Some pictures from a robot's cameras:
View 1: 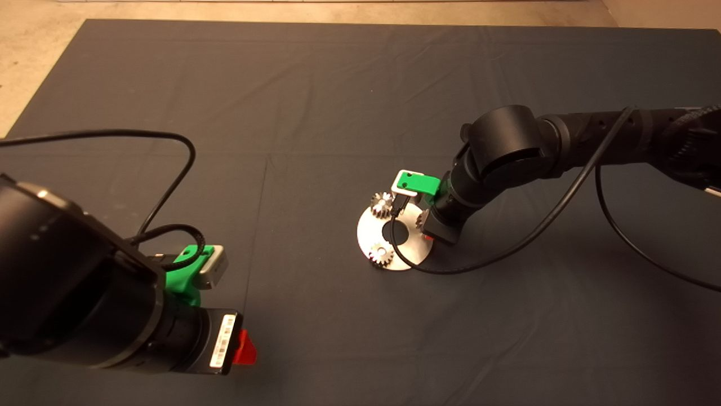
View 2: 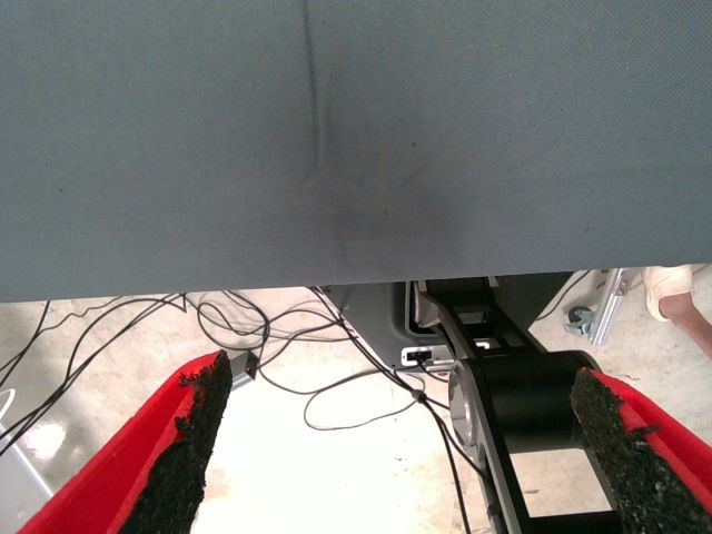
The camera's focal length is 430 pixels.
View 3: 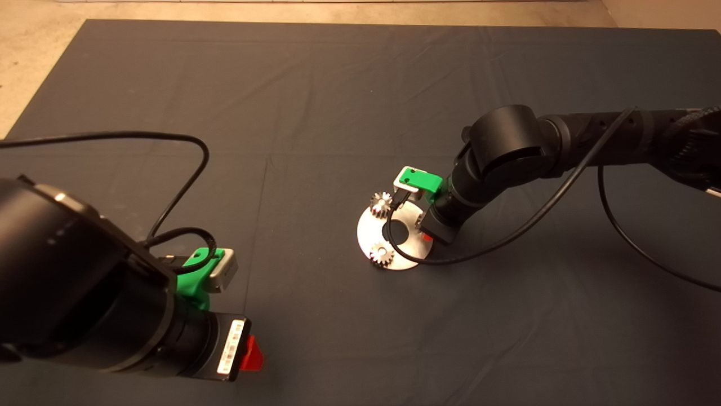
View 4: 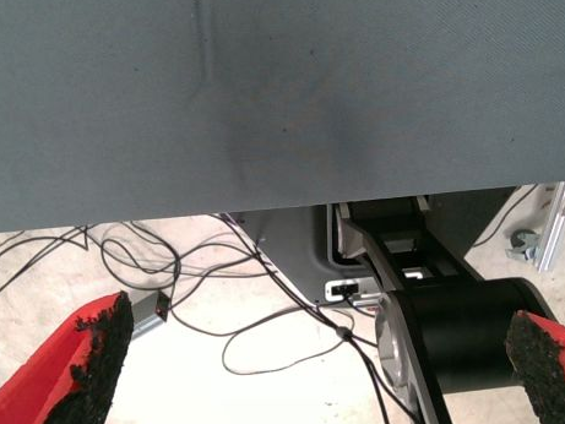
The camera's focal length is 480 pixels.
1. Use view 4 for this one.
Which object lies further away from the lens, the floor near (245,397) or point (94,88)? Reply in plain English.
The floor near (245,397), it's more distant.
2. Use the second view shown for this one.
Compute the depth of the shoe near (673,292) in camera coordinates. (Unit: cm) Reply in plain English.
The depth is 126.9 centimeters.
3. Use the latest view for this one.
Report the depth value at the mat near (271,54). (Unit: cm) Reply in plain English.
Approximately 20.3 centimeters.
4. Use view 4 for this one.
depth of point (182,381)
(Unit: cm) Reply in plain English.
It's about 163.4 centimeters away.
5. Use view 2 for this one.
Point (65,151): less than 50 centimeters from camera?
yes
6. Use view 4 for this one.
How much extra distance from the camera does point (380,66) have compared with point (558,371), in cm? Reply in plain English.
12.8 centimeters.
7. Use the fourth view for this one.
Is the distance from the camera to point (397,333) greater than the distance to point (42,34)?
yes
